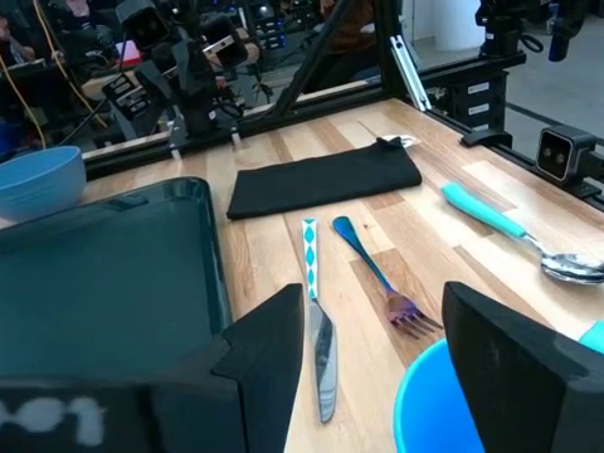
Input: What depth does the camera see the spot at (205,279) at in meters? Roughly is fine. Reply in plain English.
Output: Around 0.40m.
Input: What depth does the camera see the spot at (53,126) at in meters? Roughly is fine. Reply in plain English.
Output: Around 3.81m.
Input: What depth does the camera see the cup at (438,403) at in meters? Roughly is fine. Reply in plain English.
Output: Around 0.17m.
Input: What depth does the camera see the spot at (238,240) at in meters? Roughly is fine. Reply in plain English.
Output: Around 0.46m.
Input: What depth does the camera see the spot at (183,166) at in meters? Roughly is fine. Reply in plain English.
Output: Around 0.70m.
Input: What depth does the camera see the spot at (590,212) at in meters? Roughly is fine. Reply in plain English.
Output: Around 0.35m.
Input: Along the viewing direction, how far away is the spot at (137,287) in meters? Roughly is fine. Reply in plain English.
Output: Around 0.42m.
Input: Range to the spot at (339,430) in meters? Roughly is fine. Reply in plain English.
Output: Maybe 0.24m.
